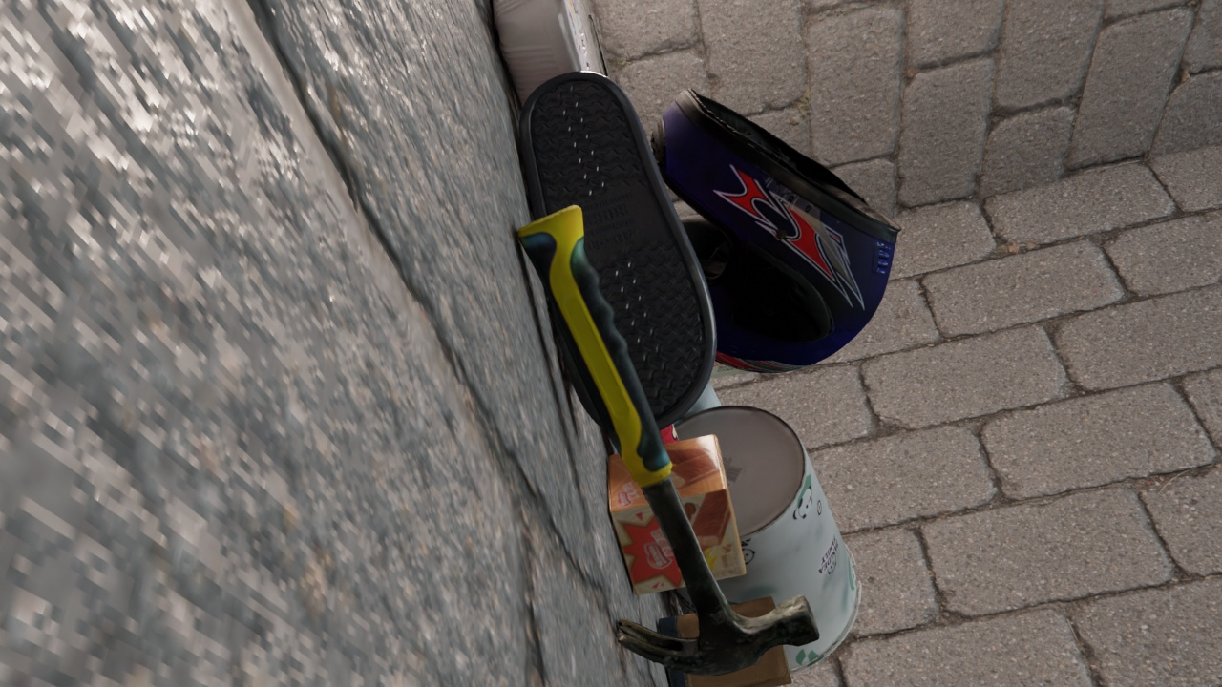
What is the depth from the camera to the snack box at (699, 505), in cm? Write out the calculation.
Edges: (686, 439), (716, 580)
Real span across the line of sight ~ 12.0 cm
Apparent span = sqrt((716 - 686)**2 + (580 - 439)**2) = 144 px
Focal length ~ 880 px
Distance from the camera = focal length * real span / apparent span = 880 * 12.0 / 144 = 73.3 cm
